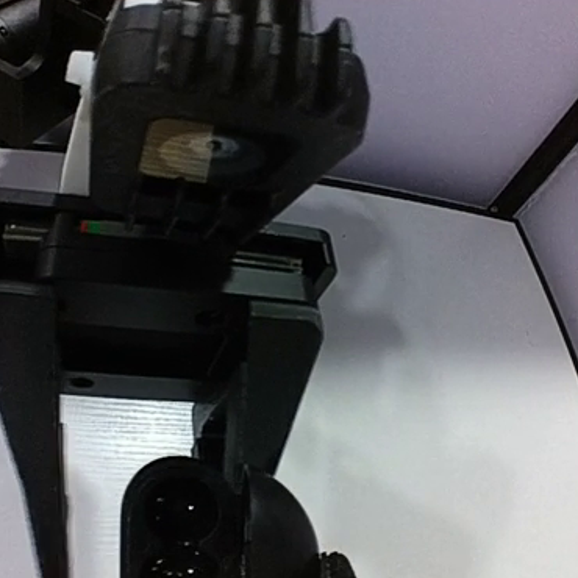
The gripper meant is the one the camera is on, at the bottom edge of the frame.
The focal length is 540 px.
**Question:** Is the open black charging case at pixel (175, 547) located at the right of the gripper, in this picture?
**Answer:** No

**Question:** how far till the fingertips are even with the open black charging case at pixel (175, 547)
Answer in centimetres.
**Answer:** Around 1.1 cm

